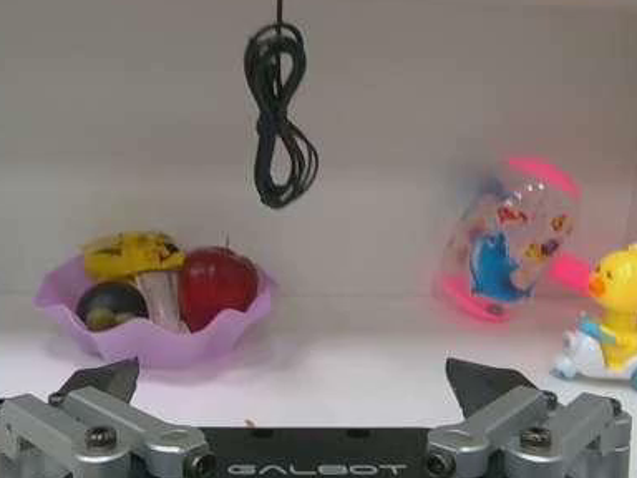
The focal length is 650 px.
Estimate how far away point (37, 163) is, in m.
0.670
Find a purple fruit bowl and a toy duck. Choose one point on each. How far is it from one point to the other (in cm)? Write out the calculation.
Purple fruit bowl: pixel (140, 341), depth ≈ 51.5 cm
Toy duck: pixel (614, 346), depth ≈ 54.7 cm
Difference across the image ≈ 39.4 cm
Depth difference = 54.7 − 51.5 = 3.2 cm
Total distance = √(difference across the image² + depth difference²) = √(39.4² + 3.2²) = 39.5 cm
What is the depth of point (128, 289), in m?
0.572
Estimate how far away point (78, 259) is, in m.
0.639
